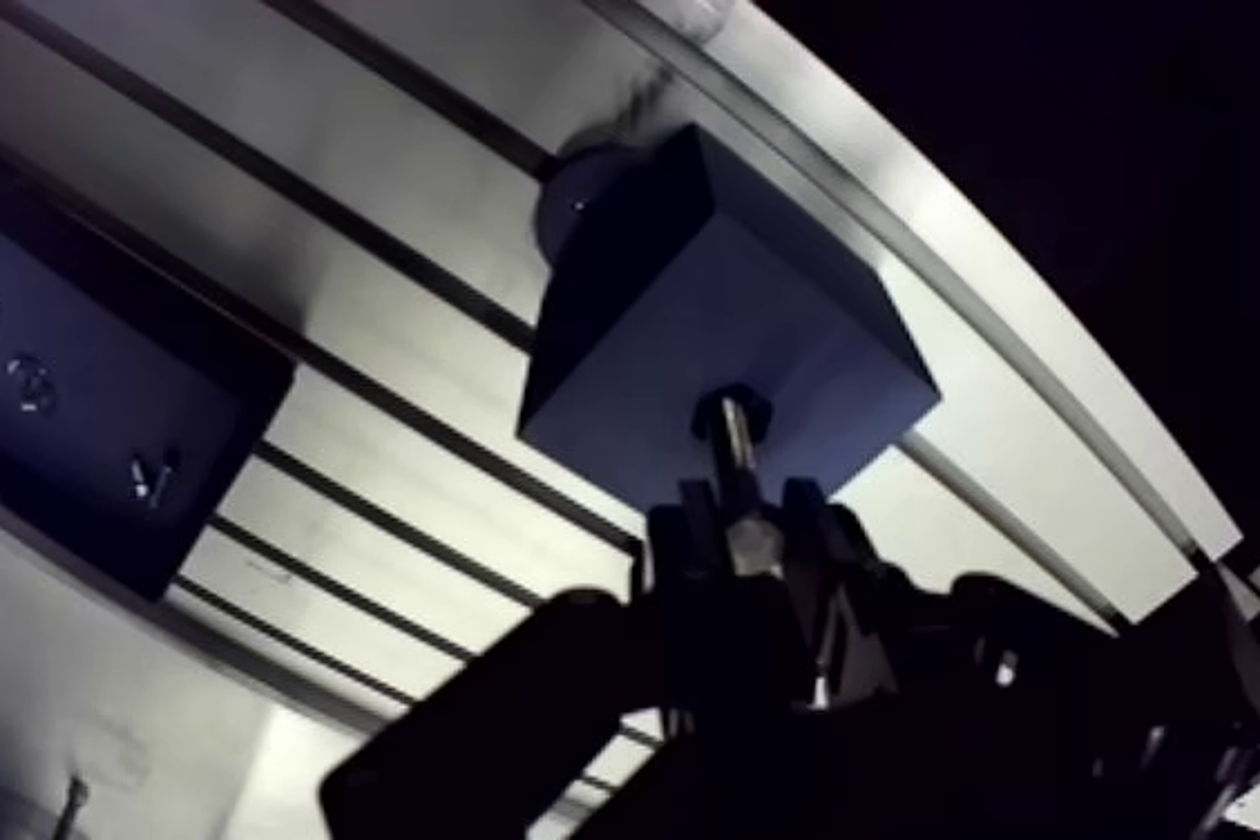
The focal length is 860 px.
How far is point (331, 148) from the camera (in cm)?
23.5
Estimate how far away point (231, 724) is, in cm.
39.9
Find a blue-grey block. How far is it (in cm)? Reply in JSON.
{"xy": [709, 296], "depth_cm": 18.3}
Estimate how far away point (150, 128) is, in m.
0.23
